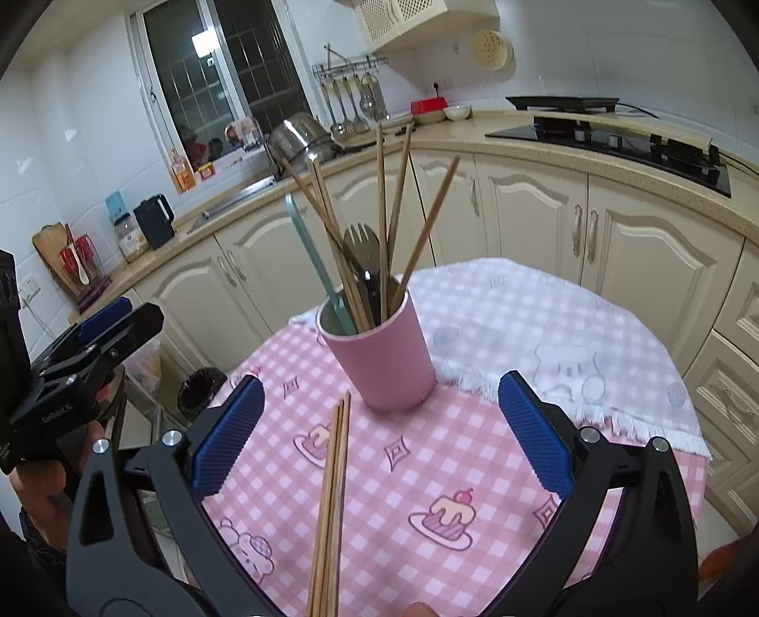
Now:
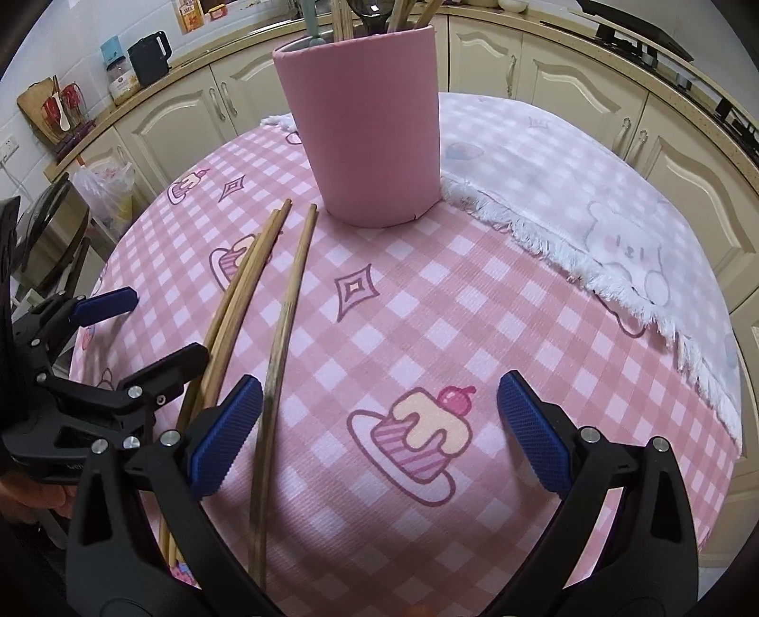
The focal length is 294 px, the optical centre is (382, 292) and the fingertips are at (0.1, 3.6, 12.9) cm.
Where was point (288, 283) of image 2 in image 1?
[356, 455]
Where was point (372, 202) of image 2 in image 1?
[395, 401]
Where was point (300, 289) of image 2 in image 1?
[364, 457]
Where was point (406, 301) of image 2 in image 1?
[427, 453]
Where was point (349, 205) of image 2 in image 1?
[382, 404]
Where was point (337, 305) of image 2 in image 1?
[388, 463]
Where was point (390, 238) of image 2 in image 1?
[410, 417]
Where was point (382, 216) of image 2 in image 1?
[402, 404]
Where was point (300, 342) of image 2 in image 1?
[372, 486]
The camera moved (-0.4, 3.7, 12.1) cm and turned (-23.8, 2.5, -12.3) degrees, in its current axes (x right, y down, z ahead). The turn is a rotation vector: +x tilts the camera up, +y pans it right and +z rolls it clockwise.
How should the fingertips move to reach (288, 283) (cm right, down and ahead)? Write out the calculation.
Same point in image 1: (356, 455)
Lens distortion: too large to triangulate
Depth ≈ 15.7 cm
Right of the camera ≈ -5.2 cm
Down from the camera ≈ -0.5 cm
From the fingertips = (right, down, depth) - fingertips = (-5.2, -0.5, 15.7) - (0.1, 3.6, 12.9) = (-5.3, -4.1, 2.8) cm
Is that point where the fingertips would close? no
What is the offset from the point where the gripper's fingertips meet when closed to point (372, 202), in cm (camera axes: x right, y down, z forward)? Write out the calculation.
Same point in image 1: (395, 401)
Lens distortion: too large to triangulate
Depth ≈ 15.7 cm
Right of the camera ≈ -0.6 cm
Down from the camera ≈ -5.0 cm
From the fingertips = (right, down, depth) - fingertips = (-0.6, -5.0, 15.7) - (0.1, 3.6, 12.9) = (-0.7, -8.6, 2.8) cm
Is that point where the fingertips would close? no
